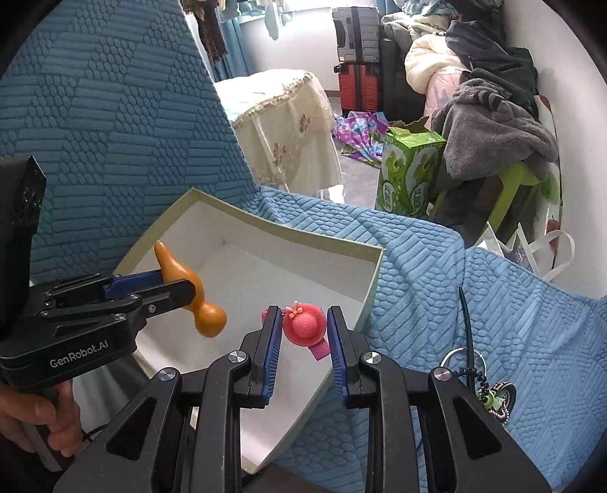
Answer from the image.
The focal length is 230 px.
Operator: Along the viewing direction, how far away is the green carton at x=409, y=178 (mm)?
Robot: about 634 mm
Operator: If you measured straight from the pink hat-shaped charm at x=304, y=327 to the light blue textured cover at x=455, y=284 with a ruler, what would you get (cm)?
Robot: about 21.8 cm
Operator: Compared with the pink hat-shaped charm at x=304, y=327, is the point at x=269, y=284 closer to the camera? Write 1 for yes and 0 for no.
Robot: 0
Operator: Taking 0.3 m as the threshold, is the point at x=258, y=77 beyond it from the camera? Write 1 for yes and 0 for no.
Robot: 1
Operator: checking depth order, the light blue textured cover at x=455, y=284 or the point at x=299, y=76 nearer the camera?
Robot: the light blue textured cover at x=455, y=284
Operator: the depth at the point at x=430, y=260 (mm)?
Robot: about 268 mm
